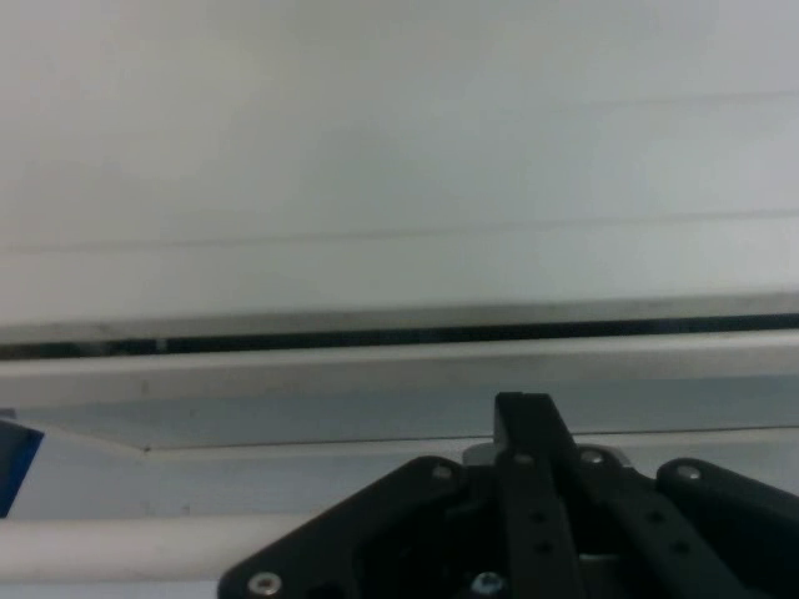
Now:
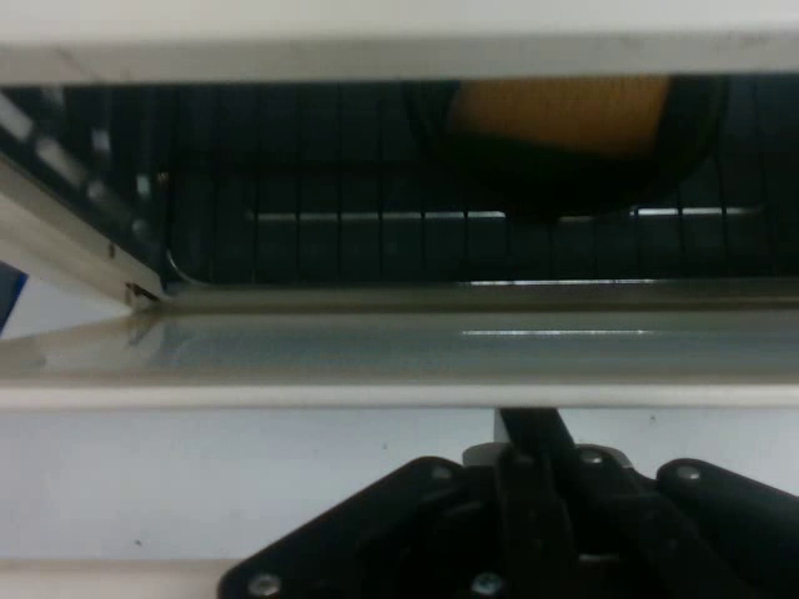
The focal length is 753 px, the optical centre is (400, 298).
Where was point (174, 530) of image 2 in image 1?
out of view
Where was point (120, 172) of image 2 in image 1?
hidden
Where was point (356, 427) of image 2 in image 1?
hidden
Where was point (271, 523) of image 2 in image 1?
out of view
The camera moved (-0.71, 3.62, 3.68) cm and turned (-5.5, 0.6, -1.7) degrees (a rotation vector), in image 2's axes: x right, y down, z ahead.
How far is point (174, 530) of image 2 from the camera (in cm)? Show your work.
Same point in image 1: out of view, so can't triangulate
Estimated depth ≈ 42.8 cm
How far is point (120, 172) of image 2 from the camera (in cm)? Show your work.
Same point in image 1: hidden, so can't triangulate
Estimated depth ≈ 35.0 cm
